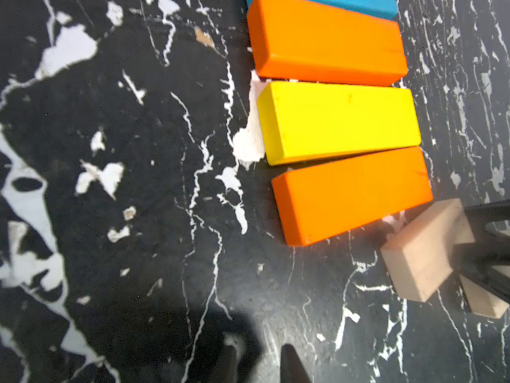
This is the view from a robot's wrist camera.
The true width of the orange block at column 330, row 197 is 28 millimeters.
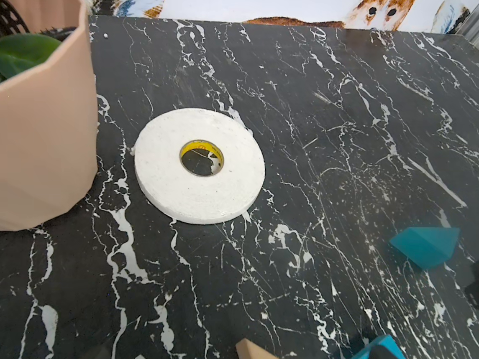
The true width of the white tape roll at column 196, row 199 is 118 millimeters.
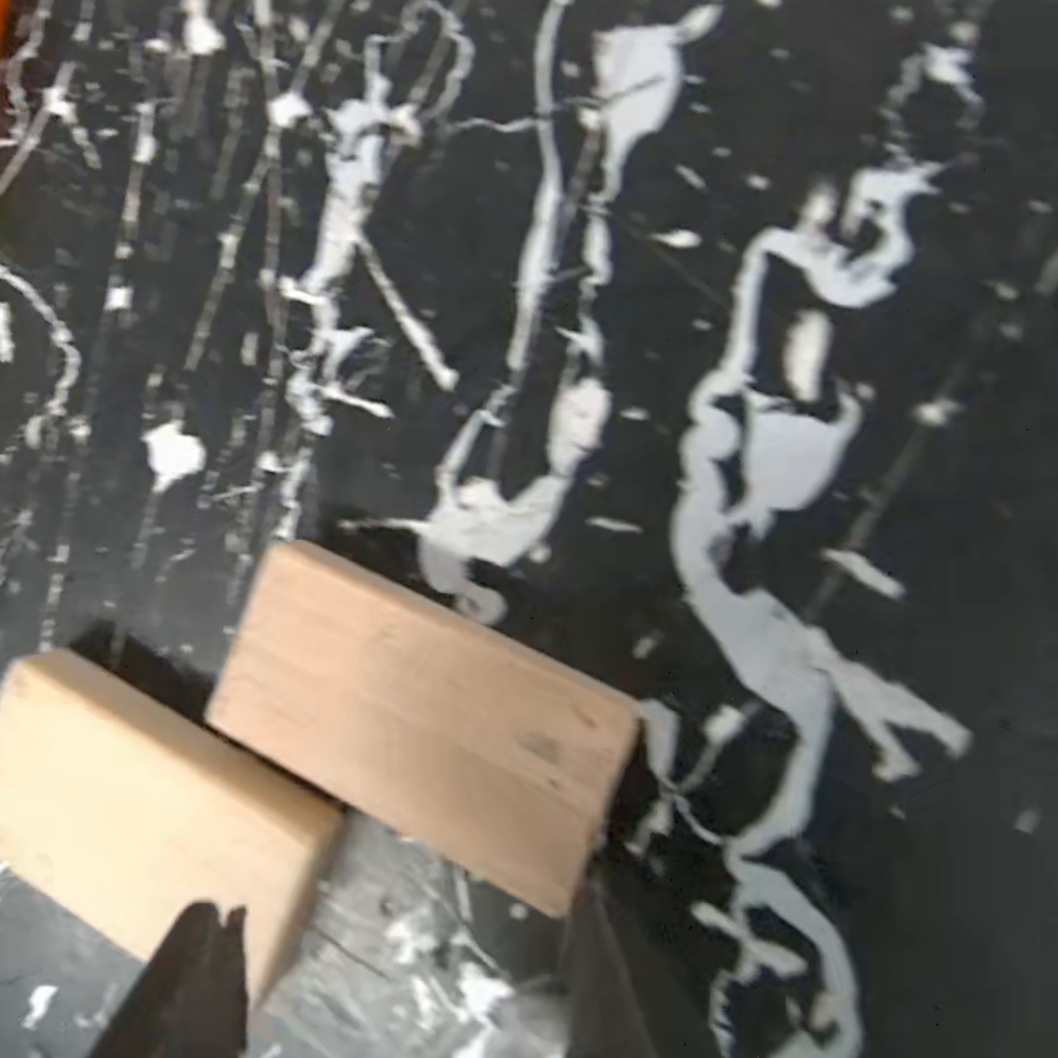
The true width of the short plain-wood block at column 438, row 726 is 30 millimeters.
